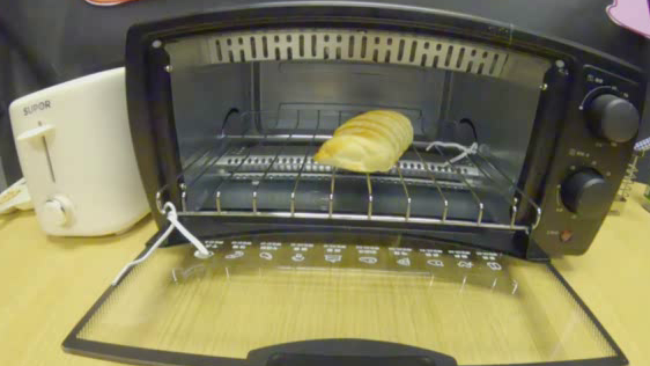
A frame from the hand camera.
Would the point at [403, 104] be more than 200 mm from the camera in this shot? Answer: yes
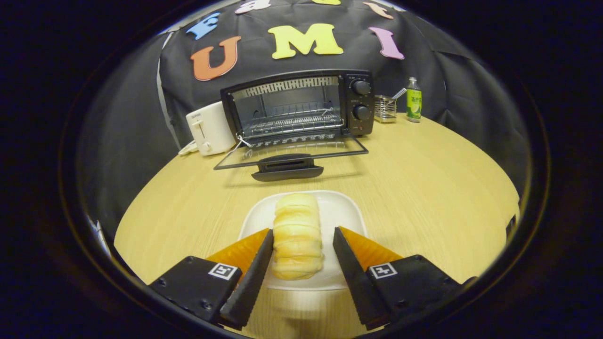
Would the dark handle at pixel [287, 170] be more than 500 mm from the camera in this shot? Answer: no
